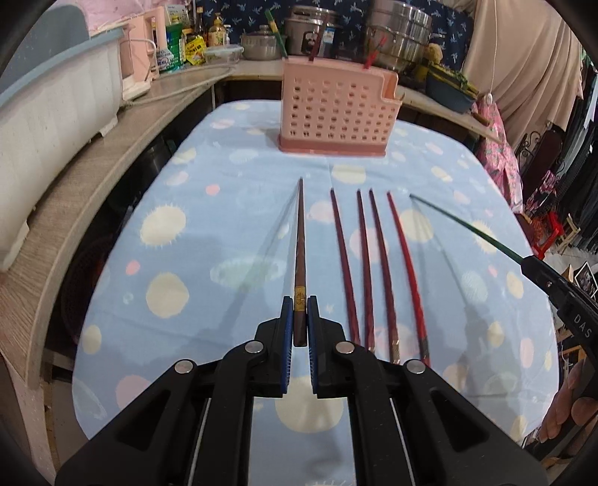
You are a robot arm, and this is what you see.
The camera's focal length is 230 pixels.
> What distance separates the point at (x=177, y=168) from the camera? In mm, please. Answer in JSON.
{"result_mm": 299}
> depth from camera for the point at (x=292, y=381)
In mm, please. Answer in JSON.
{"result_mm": 161}
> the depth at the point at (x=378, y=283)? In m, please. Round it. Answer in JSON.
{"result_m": 0.22}
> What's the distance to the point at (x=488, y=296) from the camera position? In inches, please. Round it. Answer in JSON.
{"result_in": 9}
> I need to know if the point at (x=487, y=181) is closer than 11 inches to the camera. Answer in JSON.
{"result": false}
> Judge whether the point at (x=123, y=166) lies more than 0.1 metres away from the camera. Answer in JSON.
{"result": true}
